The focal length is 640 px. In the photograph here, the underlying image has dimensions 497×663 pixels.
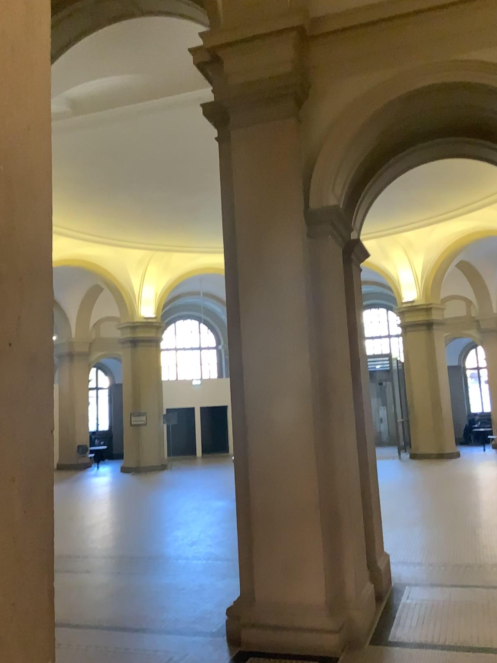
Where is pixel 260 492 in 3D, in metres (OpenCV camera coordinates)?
(0.09, 1.19, 4.79)

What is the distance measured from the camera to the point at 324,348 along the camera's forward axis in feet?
15.9

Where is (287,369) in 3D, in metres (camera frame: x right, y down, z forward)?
(0.29, 0.28, 4.82)

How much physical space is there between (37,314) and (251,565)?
376cm

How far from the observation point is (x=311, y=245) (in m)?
4.93

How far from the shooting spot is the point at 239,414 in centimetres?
489

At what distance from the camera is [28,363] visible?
1405 millimetres

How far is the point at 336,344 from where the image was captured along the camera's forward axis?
488 cm

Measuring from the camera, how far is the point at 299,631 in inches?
176

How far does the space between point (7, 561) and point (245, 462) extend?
3.62 meters

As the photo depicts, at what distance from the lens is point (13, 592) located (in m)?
1.30

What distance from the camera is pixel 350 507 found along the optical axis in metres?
4.84

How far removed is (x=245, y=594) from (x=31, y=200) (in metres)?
3.96

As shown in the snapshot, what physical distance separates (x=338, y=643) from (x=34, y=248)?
3.91 meters

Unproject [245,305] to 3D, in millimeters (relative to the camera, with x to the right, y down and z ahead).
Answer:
(-23, -200, 4961)

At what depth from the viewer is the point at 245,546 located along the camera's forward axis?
4756mm
